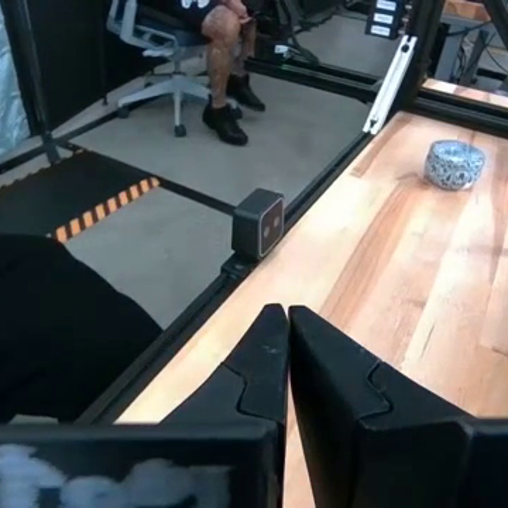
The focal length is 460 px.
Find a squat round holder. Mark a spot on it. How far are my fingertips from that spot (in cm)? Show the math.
Where the fingertips would meet: pixel (294, 332), depth ≈ 10.9 cm
Squat round holder: pixel (456, 160), depth ≈ 50.7 cm
Forward = object depth - fingertip depth = 50.7 - 10.9 = 39.8 cm
Right of the fingertips ≈ 21.8 cm
Down from the fingertips ≈ -12.2 cm
Distance = √(forward² + right² + down²) = √(39.8² + 21.8² + (-12.2)²) = 47.0 cm
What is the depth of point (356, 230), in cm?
45.6
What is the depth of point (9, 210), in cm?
182.1
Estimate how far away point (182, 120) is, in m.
2.529
